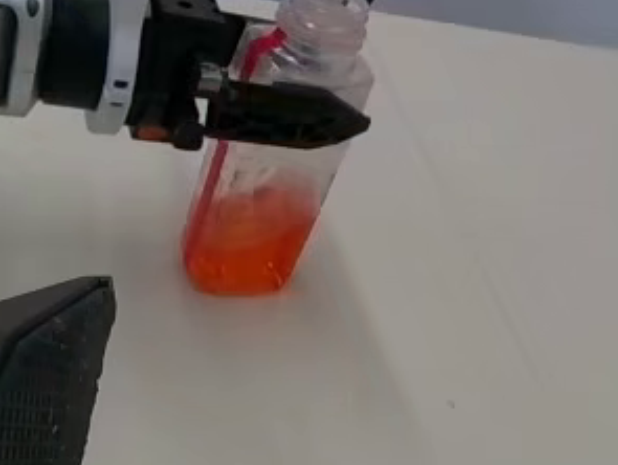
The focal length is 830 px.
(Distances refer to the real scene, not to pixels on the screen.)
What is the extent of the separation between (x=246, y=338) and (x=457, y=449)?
0.112m

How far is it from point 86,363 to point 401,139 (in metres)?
0.502

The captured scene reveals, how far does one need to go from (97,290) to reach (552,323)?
0.411 meters

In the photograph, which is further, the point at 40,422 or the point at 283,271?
the point at 283,271

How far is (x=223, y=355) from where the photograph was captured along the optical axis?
385 millimetres

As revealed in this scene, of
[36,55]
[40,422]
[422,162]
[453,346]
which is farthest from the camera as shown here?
[422,162]

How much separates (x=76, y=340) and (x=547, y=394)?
37.8 centimetres

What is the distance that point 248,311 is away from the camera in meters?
0.411

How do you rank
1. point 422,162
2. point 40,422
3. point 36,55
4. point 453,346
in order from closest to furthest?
1. point 40,422
2. point 36,55
3. point 453,346
4. point 422,162

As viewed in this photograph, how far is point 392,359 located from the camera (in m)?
0.416

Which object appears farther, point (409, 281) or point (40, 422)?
point (409, 281)

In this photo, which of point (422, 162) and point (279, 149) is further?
point (422, 162)

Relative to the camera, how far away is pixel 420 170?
0.555 metres

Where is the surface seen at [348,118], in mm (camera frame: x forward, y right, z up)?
(367, 18, 51)

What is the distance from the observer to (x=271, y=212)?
0.388m

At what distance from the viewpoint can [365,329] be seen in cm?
42.7

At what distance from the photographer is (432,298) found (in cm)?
45.9

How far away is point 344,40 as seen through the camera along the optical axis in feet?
1.144

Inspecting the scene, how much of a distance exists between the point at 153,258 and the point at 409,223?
0.167 m

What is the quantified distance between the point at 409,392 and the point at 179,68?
0.188 m

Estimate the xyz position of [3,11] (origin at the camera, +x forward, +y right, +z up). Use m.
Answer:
(0.314, -0.117, 0.085)

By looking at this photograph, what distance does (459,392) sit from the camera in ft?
1.352

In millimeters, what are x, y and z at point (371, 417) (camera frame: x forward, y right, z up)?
(384, 30, -86)
